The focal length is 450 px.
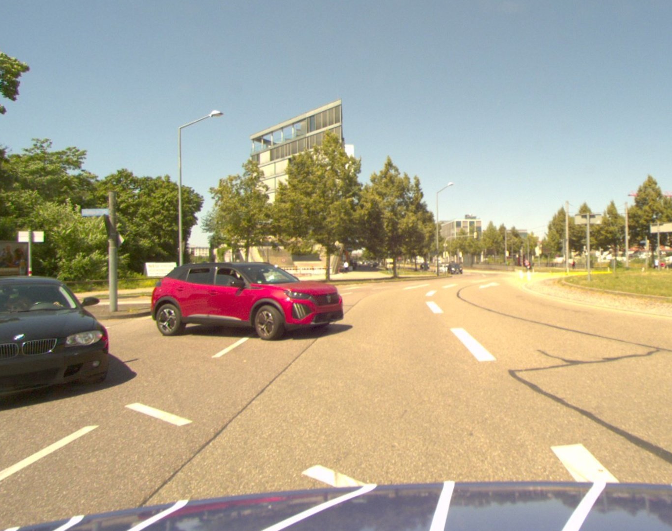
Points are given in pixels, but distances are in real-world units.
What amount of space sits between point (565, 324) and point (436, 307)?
17.0 feet

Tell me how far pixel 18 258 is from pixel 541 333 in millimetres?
39513

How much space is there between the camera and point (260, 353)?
8.71 metres

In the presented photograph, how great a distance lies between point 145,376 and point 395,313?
23.6ft

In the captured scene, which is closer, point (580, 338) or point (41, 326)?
point (41, 326)

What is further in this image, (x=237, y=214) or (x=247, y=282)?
(x=237, y=214)

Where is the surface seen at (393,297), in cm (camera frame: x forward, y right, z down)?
(1879, 259, 135)

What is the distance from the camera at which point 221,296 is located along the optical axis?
9.71 m

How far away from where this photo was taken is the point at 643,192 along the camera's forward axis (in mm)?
61054

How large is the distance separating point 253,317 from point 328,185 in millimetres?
29332

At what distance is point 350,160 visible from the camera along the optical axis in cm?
4025

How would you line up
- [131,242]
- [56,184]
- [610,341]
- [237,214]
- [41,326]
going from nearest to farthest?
[41,326] → [610,341] → [237,214] → [56,184] → [131,242]

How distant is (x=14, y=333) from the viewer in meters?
6.24

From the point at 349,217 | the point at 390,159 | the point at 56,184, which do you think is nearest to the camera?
the point at 349,217

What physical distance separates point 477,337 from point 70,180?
177ft

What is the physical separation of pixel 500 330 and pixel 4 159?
101ft

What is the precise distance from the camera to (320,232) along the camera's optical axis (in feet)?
125

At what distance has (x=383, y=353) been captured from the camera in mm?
7732

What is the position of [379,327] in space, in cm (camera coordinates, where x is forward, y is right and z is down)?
(1057, 111, 147)

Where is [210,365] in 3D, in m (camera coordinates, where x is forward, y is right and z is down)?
(8.00, -1.87, 1.61)

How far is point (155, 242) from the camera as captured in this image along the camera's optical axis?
69.3 meters

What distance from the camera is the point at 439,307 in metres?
14.0

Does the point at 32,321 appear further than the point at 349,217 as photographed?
No
